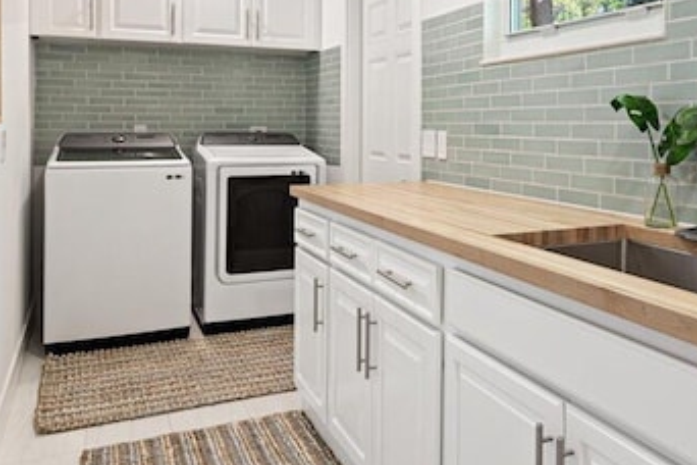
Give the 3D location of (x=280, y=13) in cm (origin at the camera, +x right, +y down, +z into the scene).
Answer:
(-42, -139, 423)

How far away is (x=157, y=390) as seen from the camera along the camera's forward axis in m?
3.10

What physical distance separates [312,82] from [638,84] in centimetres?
310

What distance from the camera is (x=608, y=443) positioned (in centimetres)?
104

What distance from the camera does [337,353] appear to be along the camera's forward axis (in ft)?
7.35

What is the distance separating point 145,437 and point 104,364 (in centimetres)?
90

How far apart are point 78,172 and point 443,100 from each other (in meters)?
1.91

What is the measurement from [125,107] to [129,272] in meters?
1.18

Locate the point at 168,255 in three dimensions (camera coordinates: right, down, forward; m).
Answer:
(-0.93, 0.11, 3.75)

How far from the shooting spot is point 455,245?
146cm

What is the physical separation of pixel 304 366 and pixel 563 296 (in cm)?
163

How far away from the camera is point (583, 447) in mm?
1104

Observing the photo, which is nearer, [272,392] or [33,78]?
[272,392]

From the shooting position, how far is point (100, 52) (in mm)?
4207

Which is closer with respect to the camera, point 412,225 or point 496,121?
point 412,225

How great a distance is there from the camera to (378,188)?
2.61 metres

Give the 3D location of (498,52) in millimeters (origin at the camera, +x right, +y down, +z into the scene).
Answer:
(556, -668, 2414)

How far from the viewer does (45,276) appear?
357cm

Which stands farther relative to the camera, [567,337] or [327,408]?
[327,408]

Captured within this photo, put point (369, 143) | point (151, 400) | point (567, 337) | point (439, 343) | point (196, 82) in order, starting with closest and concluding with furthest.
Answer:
point (567, 337)
point (439, 343)
point (151, 400)
point (369, 143)
point (196, 82)

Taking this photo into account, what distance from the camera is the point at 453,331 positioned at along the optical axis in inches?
60.0

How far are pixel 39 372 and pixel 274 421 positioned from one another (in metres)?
1.32

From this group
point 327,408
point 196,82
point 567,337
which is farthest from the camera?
point 196,82
